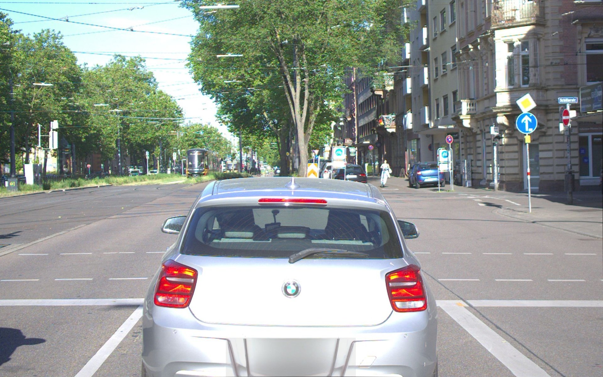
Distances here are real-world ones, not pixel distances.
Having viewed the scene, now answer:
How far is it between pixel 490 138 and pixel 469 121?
9.42ft

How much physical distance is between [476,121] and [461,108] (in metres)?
8.72

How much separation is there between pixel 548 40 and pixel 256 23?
25.2m

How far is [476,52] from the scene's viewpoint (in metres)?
60.6

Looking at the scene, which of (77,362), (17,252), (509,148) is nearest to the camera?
(77,362)

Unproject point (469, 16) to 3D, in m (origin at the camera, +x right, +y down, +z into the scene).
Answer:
(10.03, -9.88, 63.46)

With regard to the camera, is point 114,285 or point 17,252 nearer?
point 114,285

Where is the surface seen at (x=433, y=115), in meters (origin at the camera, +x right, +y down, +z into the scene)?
(9.59, -4.92, 77.13)

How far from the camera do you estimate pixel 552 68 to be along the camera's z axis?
163 ft

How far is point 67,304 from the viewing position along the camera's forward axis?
1147 cm

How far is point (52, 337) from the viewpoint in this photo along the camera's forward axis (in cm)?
935

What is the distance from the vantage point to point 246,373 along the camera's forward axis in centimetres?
583

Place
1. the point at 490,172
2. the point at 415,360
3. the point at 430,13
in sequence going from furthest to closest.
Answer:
the point at 430,13 → the point at 490,172 → the point at 415,360

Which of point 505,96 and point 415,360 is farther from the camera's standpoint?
point 505,96

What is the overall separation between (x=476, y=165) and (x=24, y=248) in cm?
4465

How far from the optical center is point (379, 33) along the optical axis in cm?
6380

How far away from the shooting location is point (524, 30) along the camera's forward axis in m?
49.8

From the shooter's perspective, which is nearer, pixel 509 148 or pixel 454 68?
pixel 509 148

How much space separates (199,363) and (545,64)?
45.5m

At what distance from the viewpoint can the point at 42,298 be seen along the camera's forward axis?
12.0 meters

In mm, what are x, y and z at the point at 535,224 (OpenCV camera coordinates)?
(5770, 969, 26312)

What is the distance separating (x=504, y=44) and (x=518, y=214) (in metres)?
23.8

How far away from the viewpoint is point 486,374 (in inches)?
315
